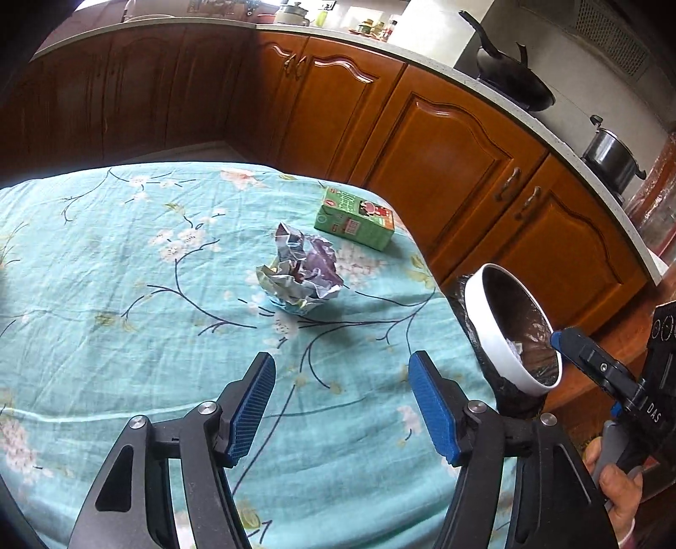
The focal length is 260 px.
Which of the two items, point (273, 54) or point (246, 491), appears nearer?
point (246, 491)

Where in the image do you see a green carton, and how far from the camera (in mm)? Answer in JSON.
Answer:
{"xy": [355, 220], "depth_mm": 287}

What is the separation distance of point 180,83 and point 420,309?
1248mm

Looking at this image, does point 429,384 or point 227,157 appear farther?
point 227,157

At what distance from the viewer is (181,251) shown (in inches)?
8.25

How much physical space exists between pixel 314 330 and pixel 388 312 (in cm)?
7.9

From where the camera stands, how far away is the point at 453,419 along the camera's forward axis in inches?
2.81

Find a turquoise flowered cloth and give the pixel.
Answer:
(106, 275)

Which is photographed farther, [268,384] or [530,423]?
[268,384]

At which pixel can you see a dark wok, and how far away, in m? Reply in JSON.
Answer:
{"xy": [516, 85], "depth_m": 0.493}

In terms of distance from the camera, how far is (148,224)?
0.213 metres

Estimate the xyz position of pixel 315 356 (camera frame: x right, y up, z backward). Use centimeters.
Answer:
(-2.1, -5.9, -20.0)

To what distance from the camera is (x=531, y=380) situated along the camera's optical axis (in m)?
0.228

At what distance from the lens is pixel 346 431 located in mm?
169

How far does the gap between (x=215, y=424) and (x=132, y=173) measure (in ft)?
1.125

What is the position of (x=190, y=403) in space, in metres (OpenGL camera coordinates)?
(-0.098, -0.080, -0.138)

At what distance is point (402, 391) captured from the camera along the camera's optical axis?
20.9 cm

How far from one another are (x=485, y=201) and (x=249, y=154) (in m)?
0.948

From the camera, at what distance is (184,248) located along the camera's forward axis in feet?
0.698

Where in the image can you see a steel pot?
(613, 154)

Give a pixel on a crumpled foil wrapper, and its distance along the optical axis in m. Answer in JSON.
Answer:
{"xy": [298, 270], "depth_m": 0.196}

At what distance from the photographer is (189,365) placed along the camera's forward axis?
15.4 centimetres
